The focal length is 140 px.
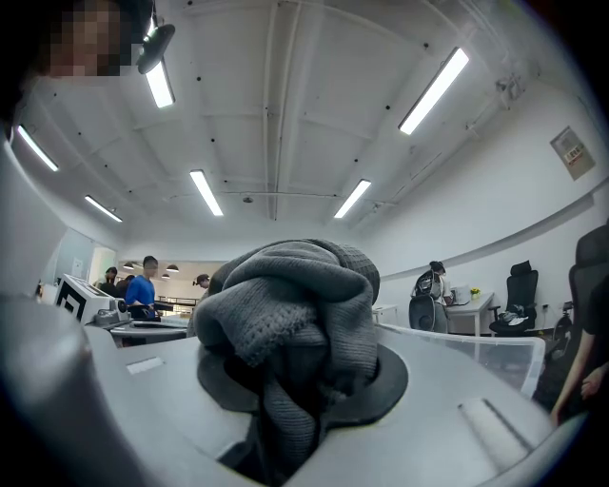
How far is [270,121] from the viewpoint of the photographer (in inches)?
63.99

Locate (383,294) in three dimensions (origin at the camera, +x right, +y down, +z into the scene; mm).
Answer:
(2149, 1308, 3490)

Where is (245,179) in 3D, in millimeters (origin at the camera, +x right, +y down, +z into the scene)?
(-1225, -1381, 2688)

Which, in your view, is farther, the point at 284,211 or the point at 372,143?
the point at 284,211

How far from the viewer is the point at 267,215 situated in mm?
3740

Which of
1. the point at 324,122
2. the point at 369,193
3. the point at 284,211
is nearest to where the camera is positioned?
the point at 324,122

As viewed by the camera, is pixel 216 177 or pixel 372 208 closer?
pixel 216 177

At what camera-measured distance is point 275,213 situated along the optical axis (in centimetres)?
366.1

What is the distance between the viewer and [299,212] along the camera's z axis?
390.2 cm

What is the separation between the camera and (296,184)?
2.883 m

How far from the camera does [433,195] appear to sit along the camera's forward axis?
2.050 metres

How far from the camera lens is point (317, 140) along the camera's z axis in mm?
1958

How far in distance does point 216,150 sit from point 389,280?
15.287ft

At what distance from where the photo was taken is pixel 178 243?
3.144m

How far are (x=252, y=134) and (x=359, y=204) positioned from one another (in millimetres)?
2854

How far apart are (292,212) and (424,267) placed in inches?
134.08

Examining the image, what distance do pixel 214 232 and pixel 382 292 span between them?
4813 millimetres
